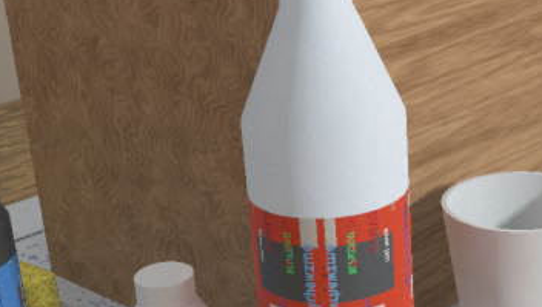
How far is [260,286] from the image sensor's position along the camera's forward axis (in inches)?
19.85

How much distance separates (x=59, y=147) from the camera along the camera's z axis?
730mm

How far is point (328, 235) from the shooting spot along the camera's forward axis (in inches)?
18.48

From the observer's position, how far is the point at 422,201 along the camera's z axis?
0.645 m

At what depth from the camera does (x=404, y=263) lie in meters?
0.494

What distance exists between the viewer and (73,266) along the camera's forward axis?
30.15 inches

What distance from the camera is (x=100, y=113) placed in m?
0.682
